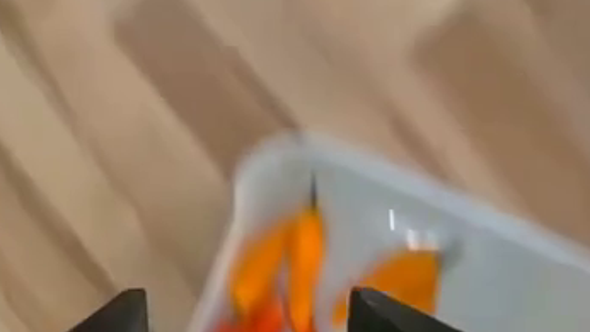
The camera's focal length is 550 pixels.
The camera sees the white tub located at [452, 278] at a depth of 0.27 m.
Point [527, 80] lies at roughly 0.25 m from the camera.
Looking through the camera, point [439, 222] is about 0.27 m away.
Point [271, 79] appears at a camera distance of 0.26 m.
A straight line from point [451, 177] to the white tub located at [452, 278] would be 0.05 m long.
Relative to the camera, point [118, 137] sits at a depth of 0.28 m.
